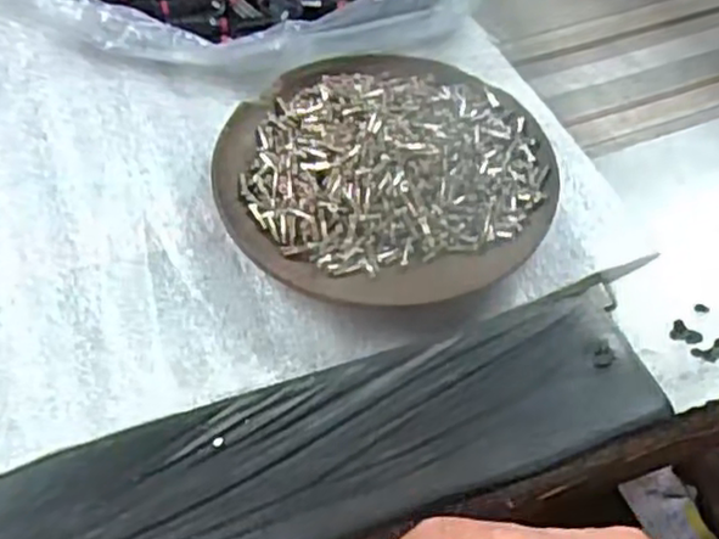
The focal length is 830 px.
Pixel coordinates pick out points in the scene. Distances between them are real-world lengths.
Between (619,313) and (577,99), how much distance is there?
104 mm

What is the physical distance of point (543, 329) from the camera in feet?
0.825

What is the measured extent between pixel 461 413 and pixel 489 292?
49 mm

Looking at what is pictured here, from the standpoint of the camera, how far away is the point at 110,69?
12.84 inches

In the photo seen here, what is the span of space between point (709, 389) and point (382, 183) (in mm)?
122

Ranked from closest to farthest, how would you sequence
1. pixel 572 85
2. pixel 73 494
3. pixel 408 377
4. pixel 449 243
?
pixel 73 494, pixel 408 377, pixel 449 243, pixel 572 85

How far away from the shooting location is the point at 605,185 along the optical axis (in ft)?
1.004

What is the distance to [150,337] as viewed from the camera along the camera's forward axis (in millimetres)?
264

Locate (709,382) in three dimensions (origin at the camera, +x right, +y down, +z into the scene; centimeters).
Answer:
(11.0, 3.5, 25.8)

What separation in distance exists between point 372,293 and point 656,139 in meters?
0.139

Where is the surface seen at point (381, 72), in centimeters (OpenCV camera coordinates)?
(0.8, -7.6, 31.9)

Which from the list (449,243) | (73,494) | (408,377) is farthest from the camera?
(449,243)

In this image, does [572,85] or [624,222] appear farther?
[572,85]

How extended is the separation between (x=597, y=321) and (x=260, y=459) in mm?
109

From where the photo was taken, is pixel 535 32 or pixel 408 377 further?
pixel 535 32

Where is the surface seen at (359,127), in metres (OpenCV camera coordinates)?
(0.000, -0.048, 0.281)

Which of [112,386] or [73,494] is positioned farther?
[112,386]

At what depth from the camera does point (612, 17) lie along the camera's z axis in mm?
365

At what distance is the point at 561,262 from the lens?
0.278 m

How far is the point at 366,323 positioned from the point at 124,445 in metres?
0.082

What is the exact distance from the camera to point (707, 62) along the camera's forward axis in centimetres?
34.8

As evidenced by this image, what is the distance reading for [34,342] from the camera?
0.851 feet

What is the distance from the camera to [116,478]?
8.82 inches
